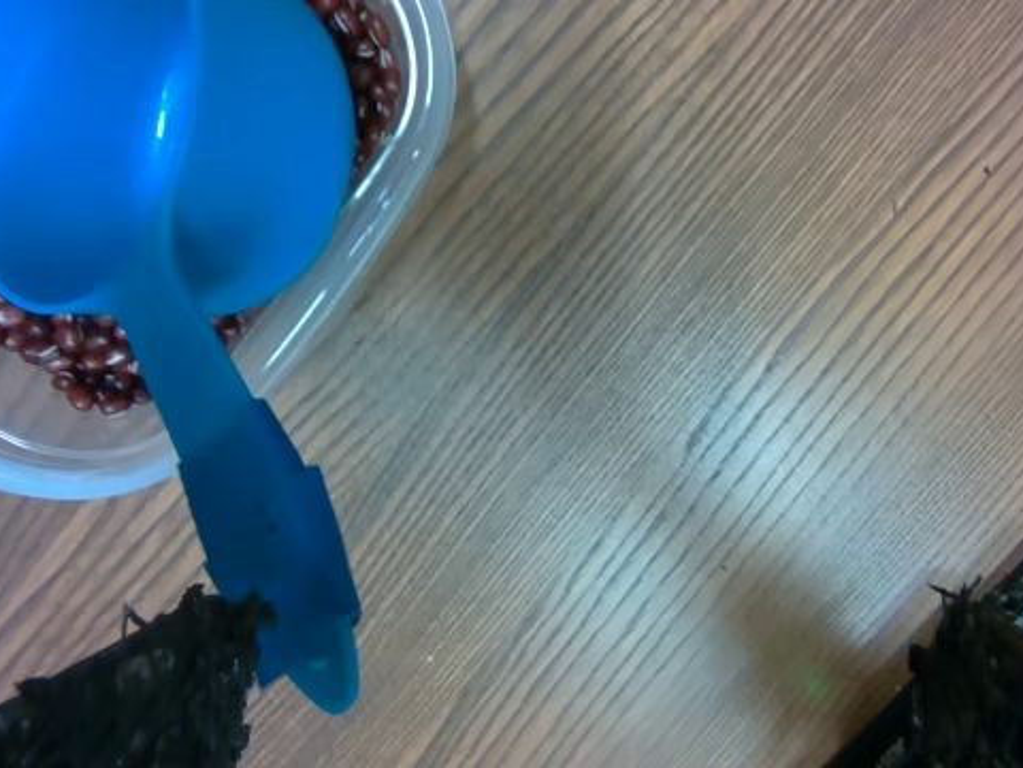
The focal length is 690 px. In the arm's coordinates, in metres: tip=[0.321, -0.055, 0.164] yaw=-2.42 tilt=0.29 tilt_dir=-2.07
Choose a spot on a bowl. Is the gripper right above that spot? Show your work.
Bowl: at (39, 449)
Spot straight below the gripper: (474, 328)
Offset right in the image ≈ -0.111 m
Offset up in the image ≈ -0.006 m
Image right, in the arm's axes = (cos(yaw), sin(yaw)) = (cos(-2.42), sin(-2.42)) = (-0.751, -0.661)
Image up, in the arm's axes = (-sin(yaw), cos(yaw)) = (0.661, -0.751)
Move = offset right · image right + offset up · image up = -0.111 · (-0.751, -0.661) + (-0.006) · (0.661, -0.751) = (0.079, 0.078) m
Target = tip + move = (0.321, -0.055) + (0.079, 0.078) = (0.400, 0.023) m
Length of the move = √(0.079² + 0.078²) = 0.111 m
Lined up (within 0.02 m)? 0.111 ≥ 0.02, so no
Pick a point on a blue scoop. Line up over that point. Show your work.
Blue scoop: at (152, 114)
Spot straight below the gripper: (474, 328)
Offset right in the image ≈ -0.063 m
Offset up in the image ≈ 0.069 m
Image right, in the arm's axes = (cos(yaw), sin(yaw)) = (cos(-2.42), sin(-2.42)) = (-0.751, -0.661)
Image up, in the arm's axes = (-sin(yaw), cos(yaw)) = (0.661, -0.751)
Move = offset right · image right + offset up · image up = -0.063 · (-0.751, -0.661) + 0.069 · (0.661, -0.751) = (0.093, -0.010) m
Target = tip + move = (0.321, -0.055) + (0.093, -0.010) = (0.414, -0.065) m
Length of the move = √(0.093² + (-0.010)²) = 0.094 m
Lined up to begin with (within 0.02 m)? 0.094 ≥ 0.02, so no
